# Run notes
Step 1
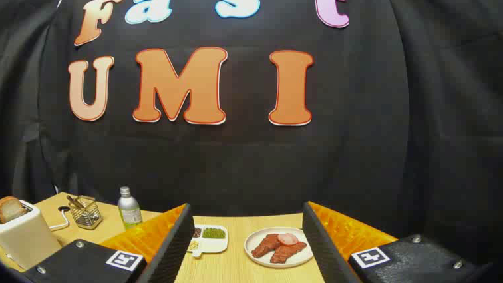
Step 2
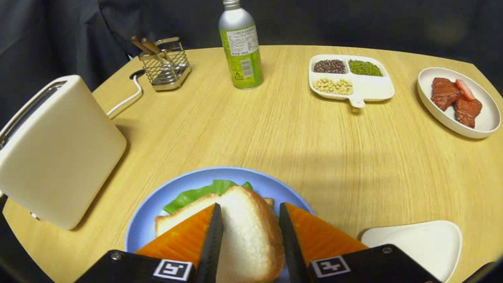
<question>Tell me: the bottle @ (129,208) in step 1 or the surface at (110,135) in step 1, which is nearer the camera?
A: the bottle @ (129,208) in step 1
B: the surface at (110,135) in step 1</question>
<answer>A</answer>
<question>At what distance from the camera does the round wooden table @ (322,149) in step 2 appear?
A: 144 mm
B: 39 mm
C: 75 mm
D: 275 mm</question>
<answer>D</answer>
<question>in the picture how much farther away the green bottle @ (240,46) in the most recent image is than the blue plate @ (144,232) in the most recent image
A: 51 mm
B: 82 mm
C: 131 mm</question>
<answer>C</answer>
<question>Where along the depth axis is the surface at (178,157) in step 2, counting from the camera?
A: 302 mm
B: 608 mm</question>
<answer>A</answer>
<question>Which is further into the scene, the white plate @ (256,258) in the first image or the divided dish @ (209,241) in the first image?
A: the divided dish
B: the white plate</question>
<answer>A</answer>
